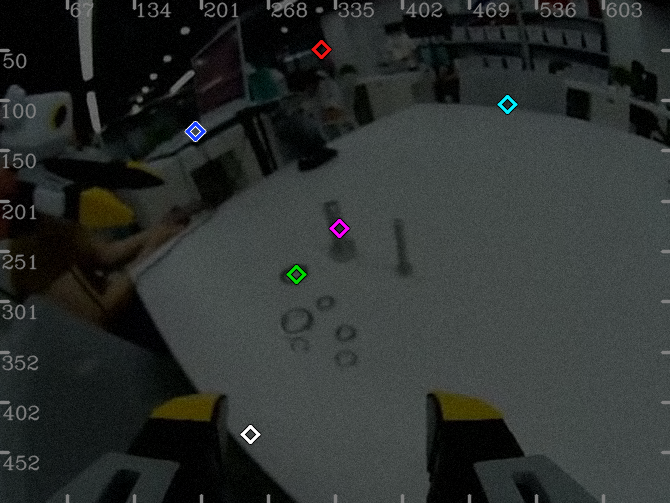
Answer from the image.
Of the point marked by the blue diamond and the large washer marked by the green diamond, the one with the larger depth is the point marked by the blue diamond.
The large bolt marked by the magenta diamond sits 32.2 centimeters from the camera.
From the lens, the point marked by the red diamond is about 391.3 centimeters away.
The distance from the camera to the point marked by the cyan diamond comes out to 85.1 centimeters.
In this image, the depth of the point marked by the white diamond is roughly 18.5 centimeters.
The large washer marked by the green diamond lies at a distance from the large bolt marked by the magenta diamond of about 7.4 centimeters.
